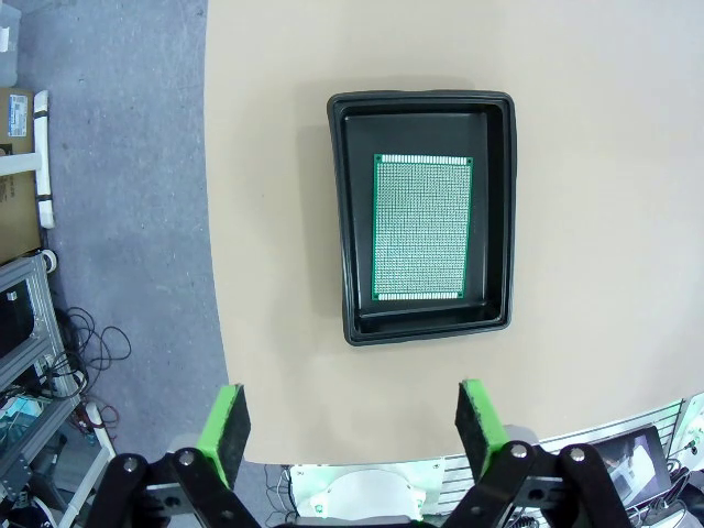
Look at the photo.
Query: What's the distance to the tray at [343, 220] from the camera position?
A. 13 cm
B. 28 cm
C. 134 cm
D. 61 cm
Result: B
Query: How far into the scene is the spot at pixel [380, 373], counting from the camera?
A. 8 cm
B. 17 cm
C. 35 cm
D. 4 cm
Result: C
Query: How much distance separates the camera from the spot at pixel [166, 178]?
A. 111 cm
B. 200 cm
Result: A
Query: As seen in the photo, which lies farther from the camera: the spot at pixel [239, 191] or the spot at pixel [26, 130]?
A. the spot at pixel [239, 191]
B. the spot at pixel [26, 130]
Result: B
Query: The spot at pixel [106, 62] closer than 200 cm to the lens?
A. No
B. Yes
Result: B
